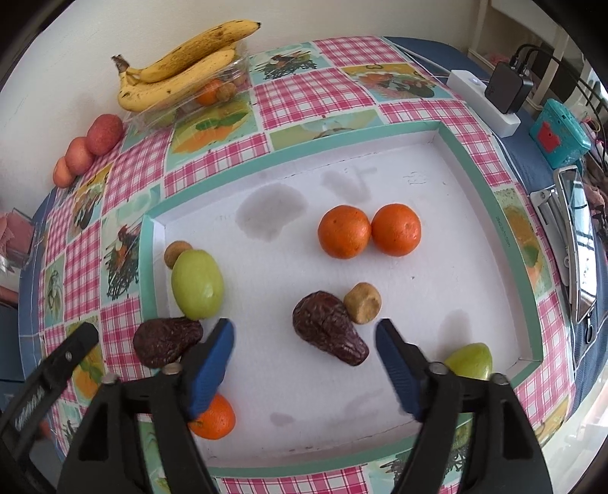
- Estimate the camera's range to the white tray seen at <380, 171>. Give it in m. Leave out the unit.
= 0.180
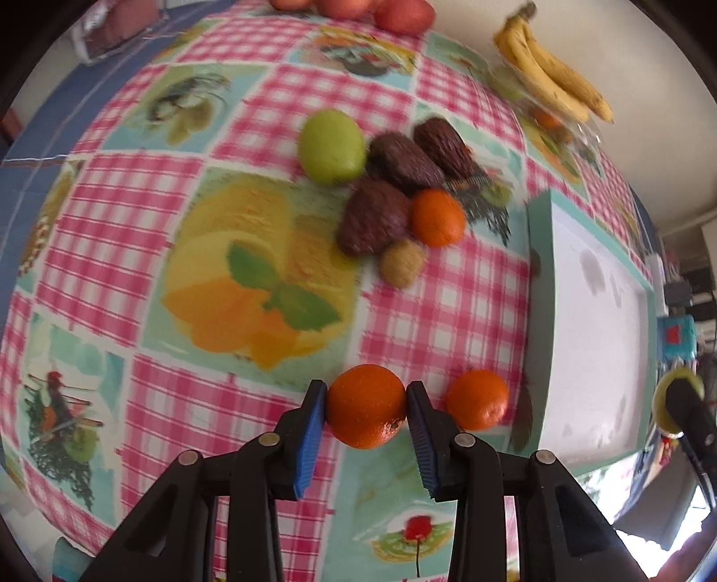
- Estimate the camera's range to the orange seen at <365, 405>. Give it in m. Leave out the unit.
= 0.108
